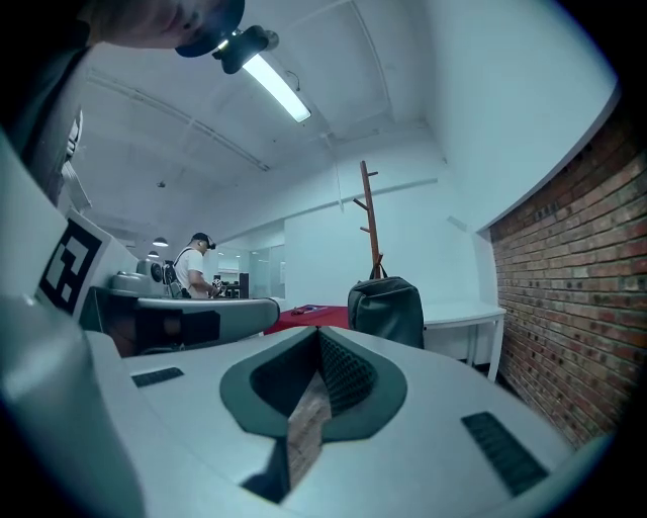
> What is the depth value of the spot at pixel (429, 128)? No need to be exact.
Approximately 5 ft
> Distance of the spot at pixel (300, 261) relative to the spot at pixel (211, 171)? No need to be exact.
Approximately 9 ft
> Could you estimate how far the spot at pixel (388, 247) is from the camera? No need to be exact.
Approximately 5 ft
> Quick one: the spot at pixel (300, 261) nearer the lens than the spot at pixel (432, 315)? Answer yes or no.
No
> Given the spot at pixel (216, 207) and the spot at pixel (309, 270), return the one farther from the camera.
The spot at pixel (216, 207)
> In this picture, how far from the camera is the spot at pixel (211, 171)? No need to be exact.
Approximately 9 ft
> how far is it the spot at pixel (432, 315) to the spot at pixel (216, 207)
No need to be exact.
Approximately 16 ft
